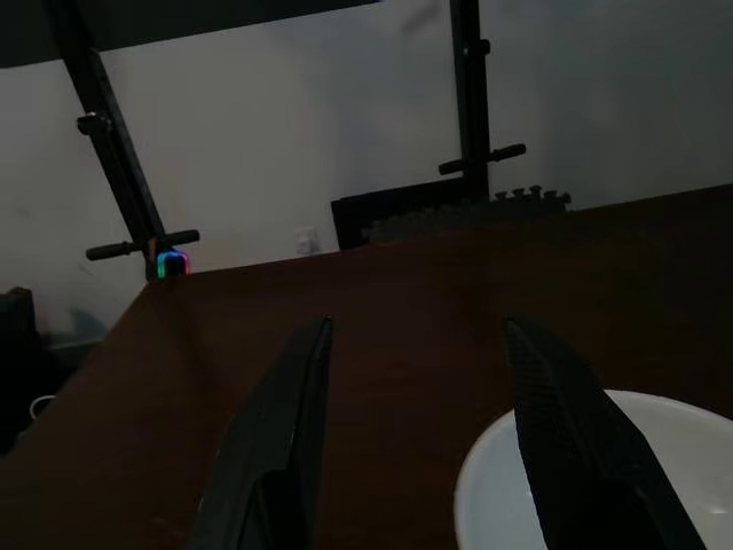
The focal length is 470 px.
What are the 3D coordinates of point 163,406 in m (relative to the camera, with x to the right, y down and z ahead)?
(-0.150, 0.102, 0.347)

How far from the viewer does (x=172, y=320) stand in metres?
0.471

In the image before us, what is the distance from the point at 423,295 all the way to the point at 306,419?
360mm

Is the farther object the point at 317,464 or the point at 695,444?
the point at 695,444

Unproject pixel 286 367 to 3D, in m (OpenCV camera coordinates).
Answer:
(-0.014, 0.018, 0.085)

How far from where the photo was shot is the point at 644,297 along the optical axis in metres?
0.366

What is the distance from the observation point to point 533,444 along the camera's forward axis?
8.8 cm

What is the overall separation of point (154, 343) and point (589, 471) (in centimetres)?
43.7

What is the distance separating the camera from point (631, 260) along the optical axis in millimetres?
421

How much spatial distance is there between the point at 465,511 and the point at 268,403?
0.479 ft

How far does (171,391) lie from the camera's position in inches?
14.27

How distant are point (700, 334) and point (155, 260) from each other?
974mm

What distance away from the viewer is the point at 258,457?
0.068 metres

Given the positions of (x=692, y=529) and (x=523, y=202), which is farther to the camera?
(x=523, y=202)

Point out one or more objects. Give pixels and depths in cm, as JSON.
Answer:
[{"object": "white plate", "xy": [680, 447], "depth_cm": 21.3}]

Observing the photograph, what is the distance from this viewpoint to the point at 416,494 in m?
0.237

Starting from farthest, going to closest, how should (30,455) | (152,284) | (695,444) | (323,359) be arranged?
1. (152,284)
2. (30,455)
3. (695,444)
4. (323,359)

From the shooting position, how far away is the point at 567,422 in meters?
0.075
